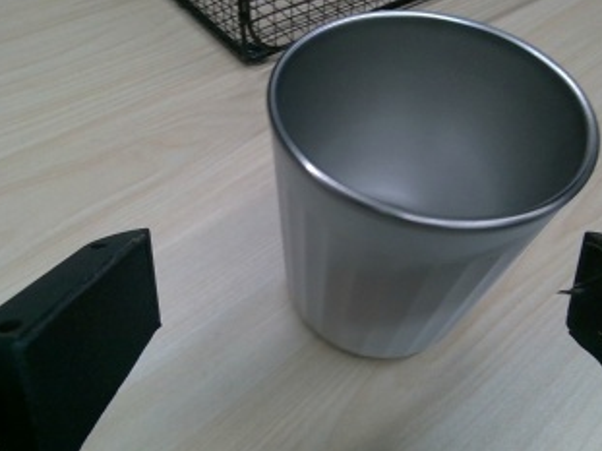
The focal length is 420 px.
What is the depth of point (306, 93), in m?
0.14
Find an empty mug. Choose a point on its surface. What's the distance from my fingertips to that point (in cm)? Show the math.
Where the fingertips would meet: at (363, 246), depth ~ 11.2 cm
Empty mug: at (428, 184), depth ~ 17.7 cm
Forward = object depth - fingertip depth = 17.7 - 11.2 = 6.5 cm
Right of the fingertips ~ 3.4 cm
Down from the fingertips ~ -2.2 cm
Distance = sqrt(forward**2 + right**2 + down**2) = sqrt(6.5**2 + 3.4**2 + (-2.2)**2) = 7.7 cm
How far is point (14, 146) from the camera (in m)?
0.23
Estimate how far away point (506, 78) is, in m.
0.14
